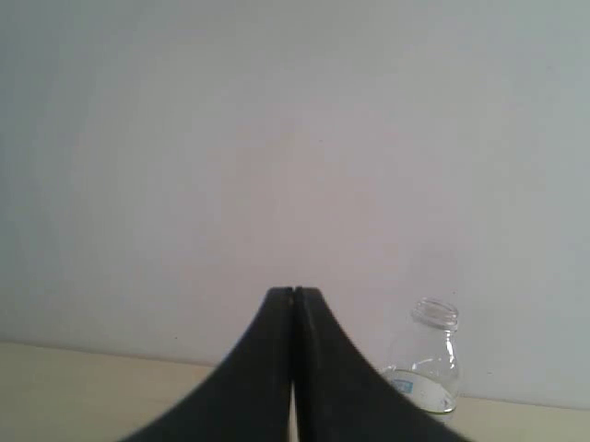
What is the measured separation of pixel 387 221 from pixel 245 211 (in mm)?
191

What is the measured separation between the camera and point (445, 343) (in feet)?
1.348

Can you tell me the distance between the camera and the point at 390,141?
0.579m

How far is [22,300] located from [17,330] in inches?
1.75

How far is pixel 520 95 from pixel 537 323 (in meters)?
0.334

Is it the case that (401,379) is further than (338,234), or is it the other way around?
(338,234)

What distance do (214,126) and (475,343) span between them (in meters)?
0.487

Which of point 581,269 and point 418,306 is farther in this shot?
point 581,269

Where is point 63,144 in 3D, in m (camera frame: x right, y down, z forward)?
(-0.279, -0.069, 0.555)

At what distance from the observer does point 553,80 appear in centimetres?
56.2

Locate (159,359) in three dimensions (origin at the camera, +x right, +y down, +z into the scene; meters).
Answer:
(-0.185, 0.221, 0.633)

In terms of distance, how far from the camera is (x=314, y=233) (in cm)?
60.7

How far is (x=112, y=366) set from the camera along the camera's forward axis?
23.64 inches

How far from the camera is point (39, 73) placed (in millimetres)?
533

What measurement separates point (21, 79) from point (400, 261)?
52.5 centimetres

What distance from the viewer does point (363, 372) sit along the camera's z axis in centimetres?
7.6

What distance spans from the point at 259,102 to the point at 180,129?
0.338ft

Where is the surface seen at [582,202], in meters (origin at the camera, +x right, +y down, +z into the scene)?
(0.384, 0.002, 0.610)

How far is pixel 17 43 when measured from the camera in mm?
524

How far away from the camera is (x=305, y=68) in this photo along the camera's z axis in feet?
1.793

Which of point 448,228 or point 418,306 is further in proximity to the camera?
point 448,228
